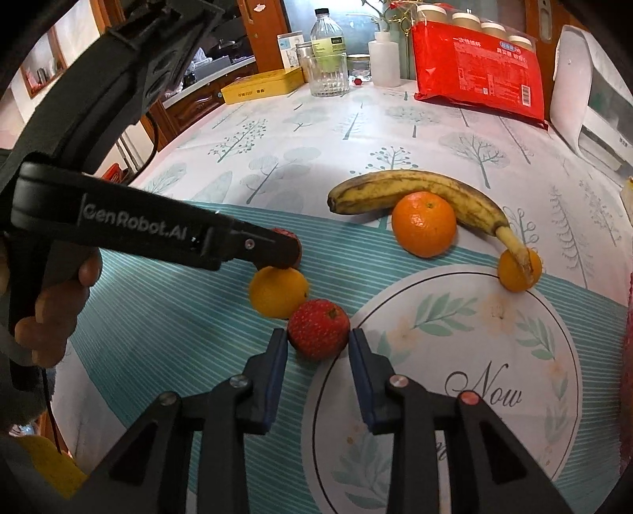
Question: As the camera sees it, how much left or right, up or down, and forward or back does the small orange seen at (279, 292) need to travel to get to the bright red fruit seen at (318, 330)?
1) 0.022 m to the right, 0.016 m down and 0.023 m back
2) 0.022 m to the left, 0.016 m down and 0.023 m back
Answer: 1

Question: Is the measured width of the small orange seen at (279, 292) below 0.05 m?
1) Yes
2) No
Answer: 1

